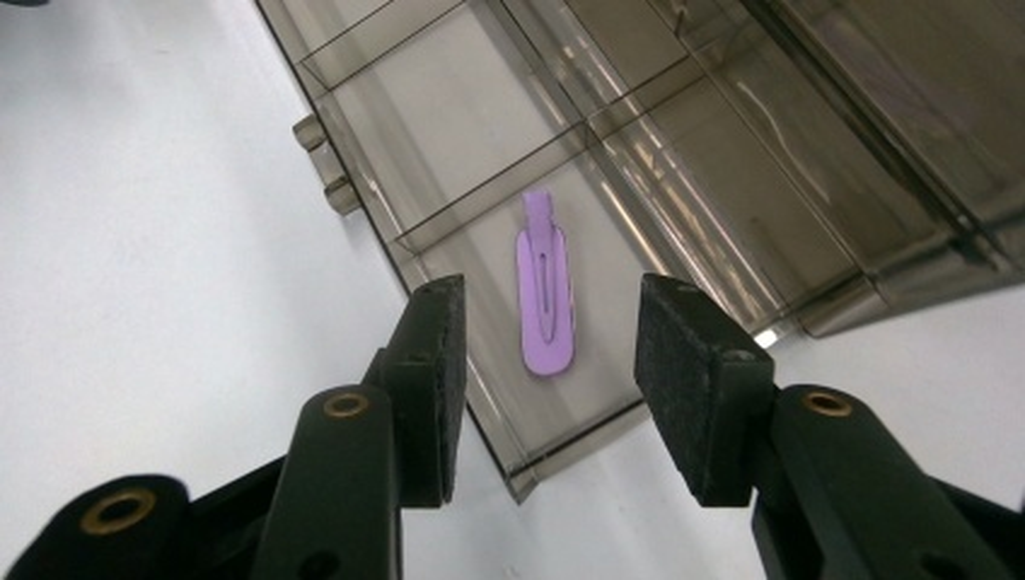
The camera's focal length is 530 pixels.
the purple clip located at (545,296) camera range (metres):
0.154
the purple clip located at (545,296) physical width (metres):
0.014
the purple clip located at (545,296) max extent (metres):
0.054
